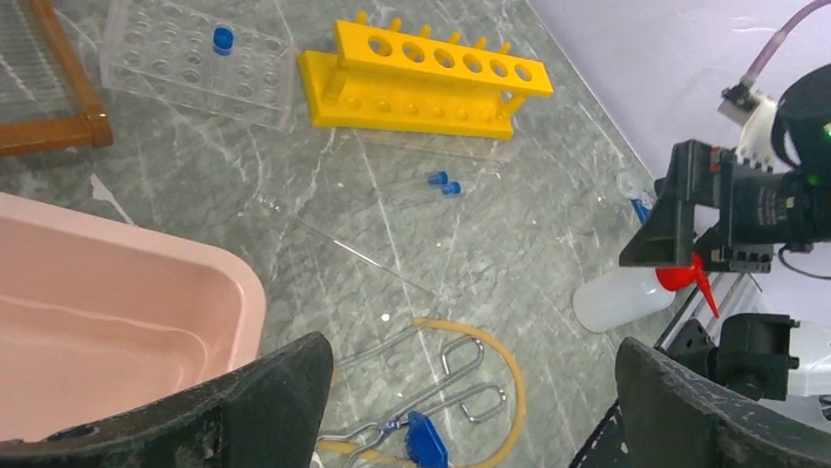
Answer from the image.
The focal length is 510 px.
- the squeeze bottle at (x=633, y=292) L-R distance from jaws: 14.7 centimeters to the right
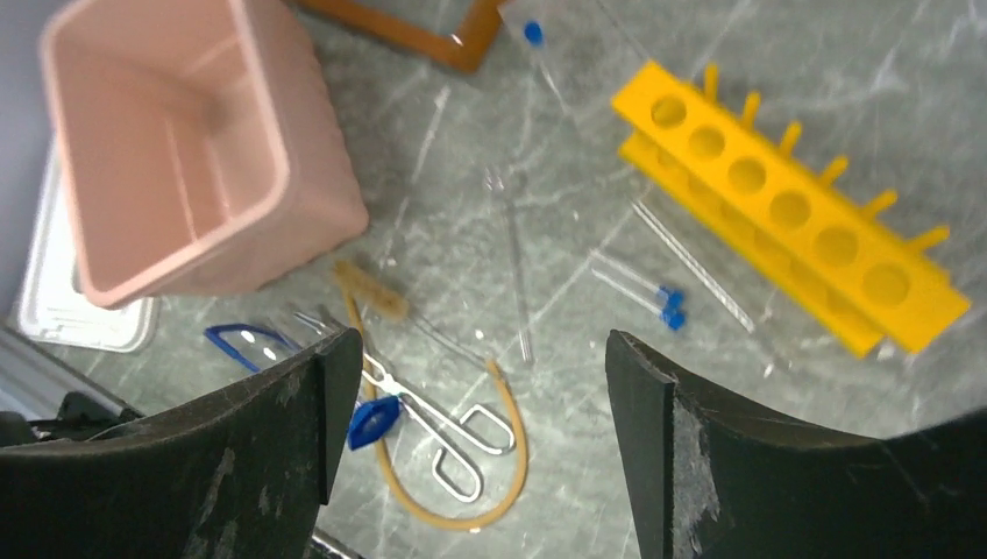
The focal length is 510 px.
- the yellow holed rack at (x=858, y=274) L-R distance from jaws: 20.4 centimeters to the right
